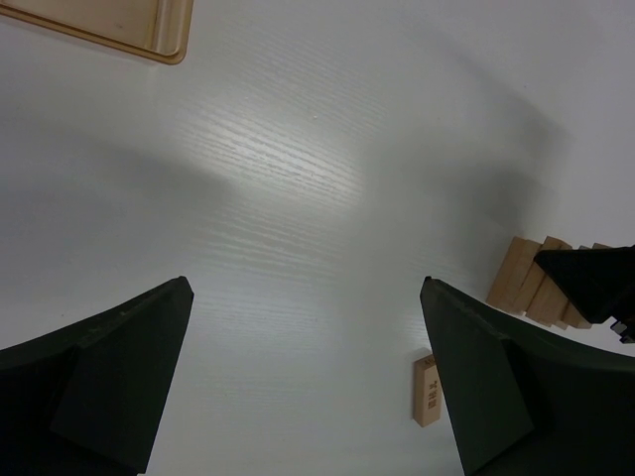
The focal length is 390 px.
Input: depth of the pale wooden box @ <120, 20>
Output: around 19.2cm
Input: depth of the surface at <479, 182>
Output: around 34.3cm
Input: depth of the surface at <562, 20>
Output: around 33.1cm
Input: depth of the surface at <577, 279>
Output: around 32.8cm
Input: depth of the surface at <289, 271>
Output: around 28.0cm
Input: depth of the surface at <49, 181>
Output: around 19.8cm
